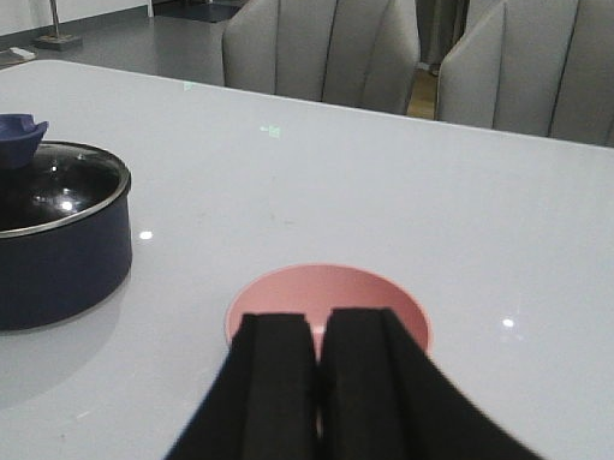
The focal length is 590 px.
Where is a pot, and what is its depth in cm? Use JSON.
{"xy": [28, 237], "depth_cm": 41.5}
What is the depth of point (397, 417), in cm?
8.7
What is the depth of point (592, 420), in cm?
39.8
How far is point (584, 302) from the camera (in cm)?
51.5
